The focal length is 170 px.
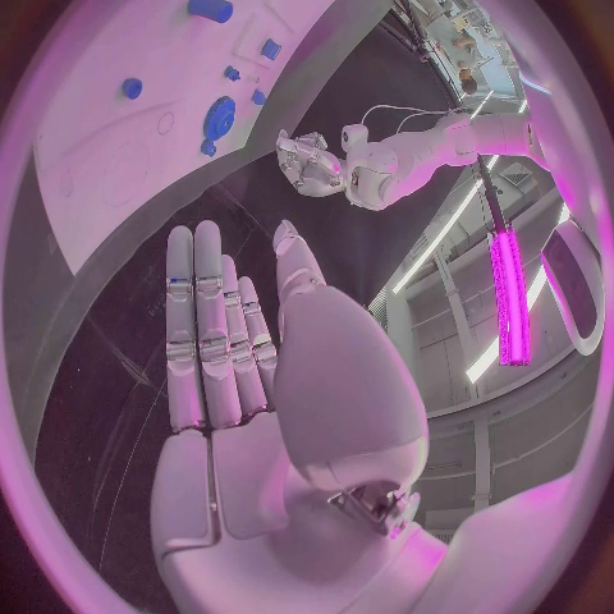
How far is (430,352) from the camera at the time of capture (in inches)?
90.05

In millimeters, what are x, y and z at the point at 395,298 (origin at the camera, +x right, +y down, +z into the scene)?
(1382, -97, 2320)

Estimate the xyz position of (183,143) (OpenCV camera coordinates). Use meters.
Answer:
(-0.162, -0.178, 0.161)

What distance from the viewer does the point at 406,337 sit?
218.3cm

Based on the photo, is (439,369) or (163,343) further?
(439,369)

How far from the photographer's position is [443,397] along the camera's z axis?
1.89 meters

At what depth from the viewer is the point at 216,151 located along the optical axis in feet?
0.83

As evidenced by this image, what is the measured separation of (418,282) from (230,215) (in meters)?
2.91

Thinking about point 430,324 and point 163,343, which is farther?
point 430,324

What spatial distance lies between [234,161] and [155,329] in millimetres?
580

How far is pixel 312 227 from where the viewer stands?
1.03 meters

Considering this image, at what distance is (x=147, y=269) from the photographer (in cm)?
53.8

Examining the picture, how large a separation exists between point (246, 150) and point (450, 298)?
273.4 centimetres

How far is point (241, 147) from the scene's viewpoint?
330 mm

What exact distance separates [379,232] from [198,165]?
3.817 feet

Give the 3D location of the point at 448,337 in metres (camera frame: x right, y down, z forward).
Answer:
(2.342, 0.388, 2.158)

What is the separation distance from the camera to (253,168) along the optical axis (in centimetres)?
78.6

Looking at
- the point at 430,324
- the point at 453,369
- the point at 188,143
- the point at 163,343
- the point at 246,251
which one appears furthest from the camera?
the point at 430,324

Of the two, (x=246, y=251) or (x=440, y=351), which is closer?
(x=246, y=251)

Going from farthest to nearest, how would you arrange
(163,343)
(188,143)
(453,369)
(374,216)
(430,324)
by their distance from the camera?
(430,324), (453,369), (374,216), (163,343), (188,143)

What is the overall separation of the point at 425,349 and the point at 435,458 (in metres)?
1.36

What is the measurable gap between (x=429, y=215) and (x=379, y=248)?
0.50 metres

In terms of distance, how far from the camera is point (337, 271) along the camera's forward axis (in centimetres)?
122.3
